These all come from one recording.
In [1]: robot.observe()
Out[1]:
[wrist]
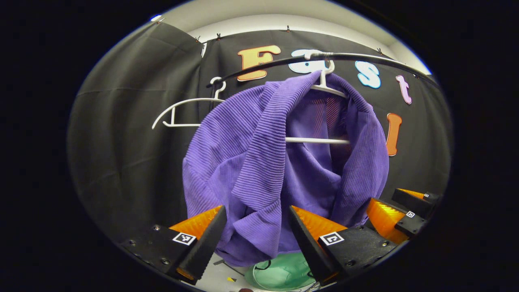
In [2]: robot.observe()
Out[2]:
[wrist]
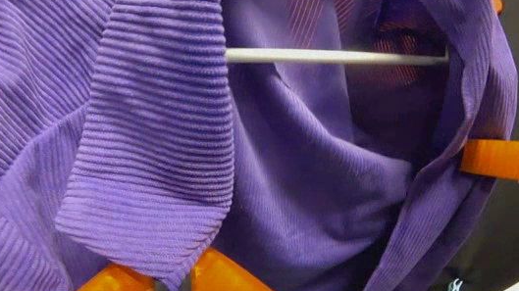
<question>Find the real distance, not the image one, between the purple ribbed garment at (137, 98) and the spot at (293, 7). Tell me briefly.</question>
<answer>approx 0.119 m</answer>
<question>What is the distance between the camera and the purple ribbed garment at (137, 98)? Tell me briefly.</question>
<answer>Close to 0.099 m.</answer>
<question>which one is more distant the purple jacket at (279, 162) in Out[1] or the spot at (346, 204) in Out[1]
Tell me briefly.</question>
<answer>The spot at (346, 204) in Out[1], by depth.</answer>
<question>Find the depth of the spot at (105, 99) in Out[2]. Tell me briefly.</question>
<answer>0.099 m or so.</answer>
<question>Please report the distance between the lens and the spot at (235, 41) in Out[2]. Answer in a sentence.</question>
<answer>It's about 0.152 m away.</answer>
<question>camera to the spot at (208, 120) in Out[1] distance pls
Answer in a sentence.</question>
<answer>Its depth is about 0.164 m.</answer>
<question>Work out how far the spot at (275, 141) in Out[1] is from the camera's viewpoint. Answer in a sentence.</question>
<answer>Its depth is about 0.142 m.</answer>
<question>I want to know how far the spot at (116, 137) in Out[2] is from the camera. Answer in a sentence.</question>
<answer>It's roughly 0.103 m from the lens.</answer>
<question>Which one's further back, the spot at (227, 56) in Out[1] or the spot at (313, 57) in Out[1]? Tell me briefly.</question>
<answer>Farther: the spot at (227, 56) in Out[1]</answer>
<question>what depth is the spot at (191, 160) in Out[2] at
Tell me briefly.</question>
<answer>Somewhere near 0.110 m.</answer>
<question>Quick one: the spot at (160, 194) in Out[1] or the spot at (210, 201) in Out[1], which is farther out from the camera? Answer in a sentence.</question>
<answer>The spot at (160, 194) in Out[1] is more distant.</answer>
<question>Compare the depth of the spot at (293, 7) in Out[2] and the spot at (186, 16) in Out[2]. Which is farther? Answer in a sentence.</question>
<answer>It would be the spot at (293, 7) in Out[2].</answer>
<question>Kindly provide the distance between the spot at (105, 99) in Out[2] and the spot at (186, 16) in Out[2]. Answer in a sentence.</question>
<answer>It comes to 0.044 m.</answer>
